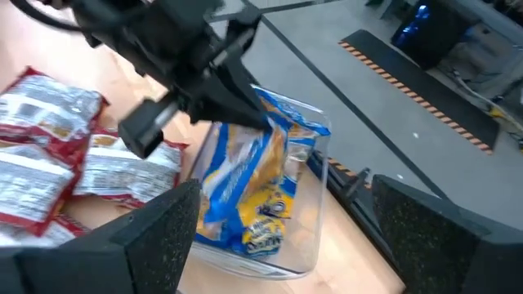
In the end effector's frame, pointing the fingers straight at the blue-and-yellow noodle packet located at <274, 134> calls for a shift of 0.1 centimetres right and 2.1 centimetres down.
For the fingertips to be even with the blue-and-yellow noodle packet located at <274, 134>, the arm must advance 14.1 centimetres.
